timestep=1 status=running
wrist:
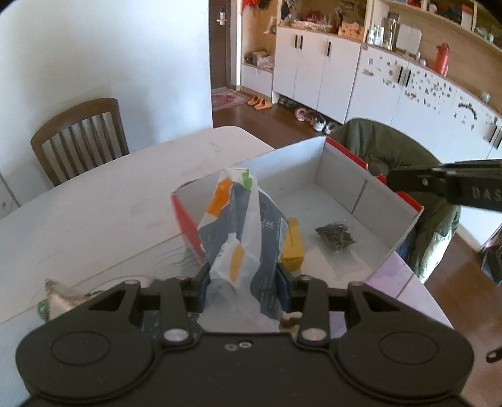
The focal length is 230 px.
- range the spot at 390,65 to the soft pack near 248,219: 187.3 centimetres.
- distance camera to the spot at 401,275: 31.4 centimetres.
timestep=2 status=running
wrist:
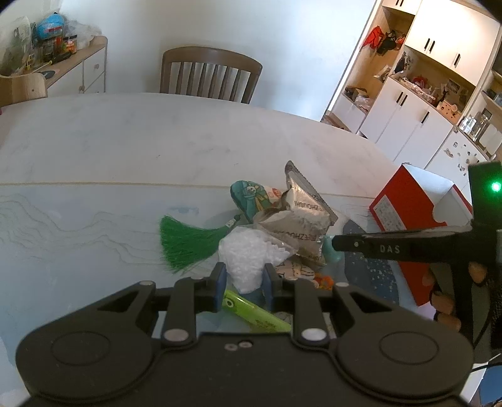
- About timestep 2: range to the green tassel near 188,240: 24.7 centimetres.
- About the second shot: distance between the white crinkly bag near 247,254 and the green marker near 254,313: 7.3 centimetres.
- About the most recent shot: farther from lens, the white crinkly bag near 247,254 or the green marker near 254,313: The green marker.
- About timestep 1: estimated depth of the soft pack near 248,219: 13.9 centimetres.
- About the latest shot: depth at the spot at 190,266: 22.9 centimetres.
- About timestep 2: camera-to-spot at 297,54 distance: 101.0 centimetres.
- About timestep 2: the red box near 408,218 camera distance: 30.5 centimetres.
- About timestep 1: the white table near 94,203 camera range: 40.0 centimetres.
